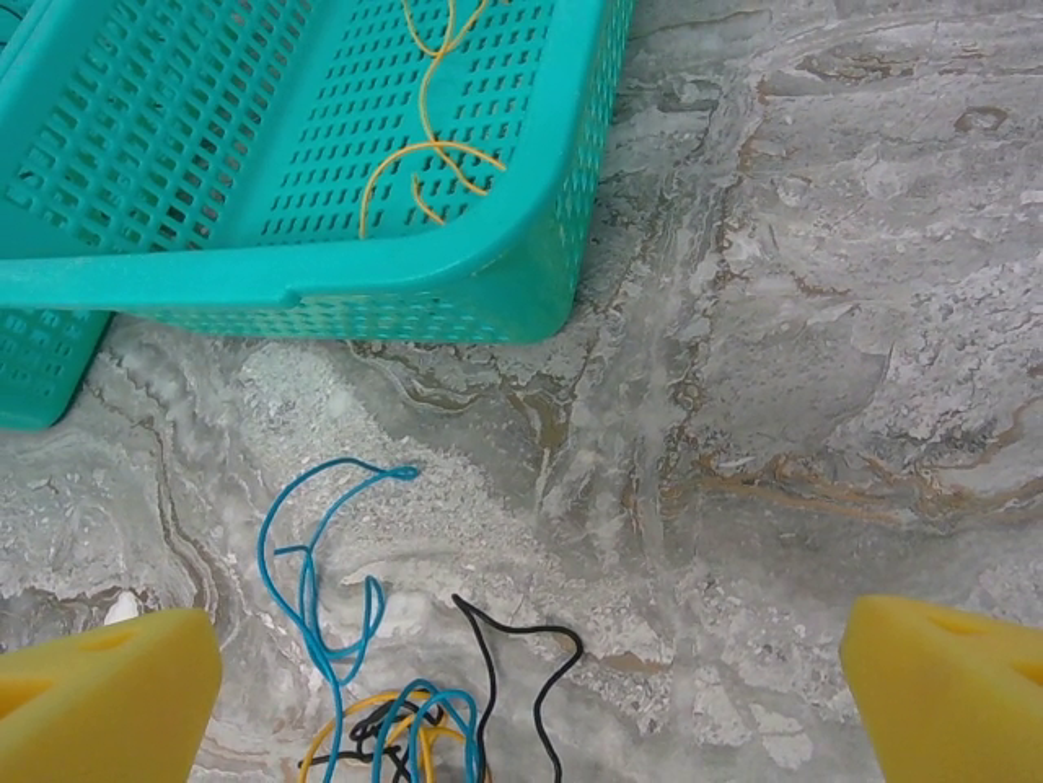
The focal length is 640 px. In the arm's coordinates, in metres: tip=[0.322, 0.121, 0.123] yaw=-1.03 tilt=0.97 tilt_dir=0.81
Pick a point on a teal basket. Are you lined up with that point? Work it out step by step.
Teal basket: at (193, 142)
Spot straight below the gripper: (669, 674)
Gap right in the picture ~ -0.194 m
Gap up in the picture ~ 0.247 m
Picture right, in the arm's axes = (cos(yaw), sin(yaw)) = (cos(-1.03), sin(-1.03)) = (0.515, -0.857)
Picture up, in the arm's axes = (-sin(yaw), cos(yaw)) = (0.857, 0.515)
Move = gap right * picture right + gap up * picture up = -0.194 * (0.515, -0.857) + 0.247 * (0.857, 0.515) = (0.112, 0.293) m
New position = tip + move = (0.322, 0.121) + (0.112, 0.293) = (0.434, 0.414) m
Length of the move = sqrt(0.112**2 + 0.293**2) = 0.314 m
Lined up (within 0.02 m)? 0.314 >= 0.02, so no
